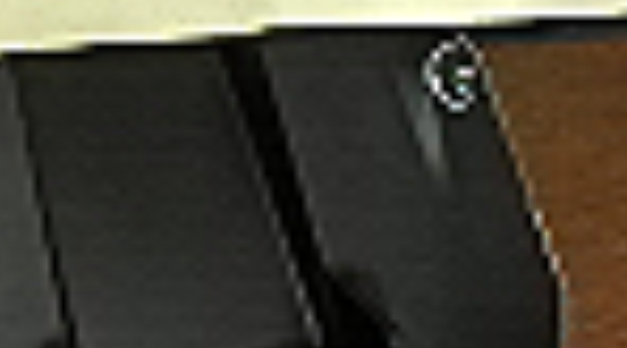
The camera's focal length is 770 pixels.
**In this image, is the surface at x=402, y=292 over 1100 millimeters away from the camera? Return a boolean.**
false

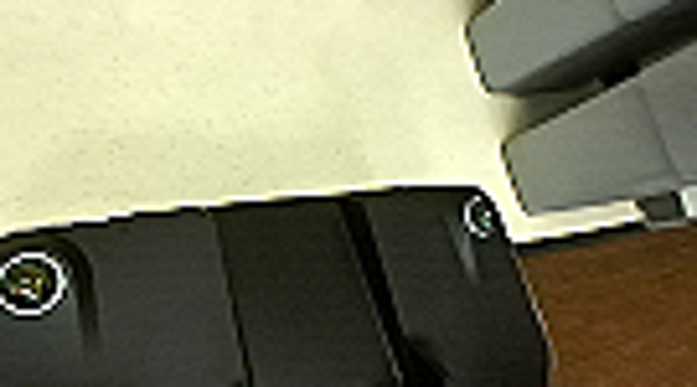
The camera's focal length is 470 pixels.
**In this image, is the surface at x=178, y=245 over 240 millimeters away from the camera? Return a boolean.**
true

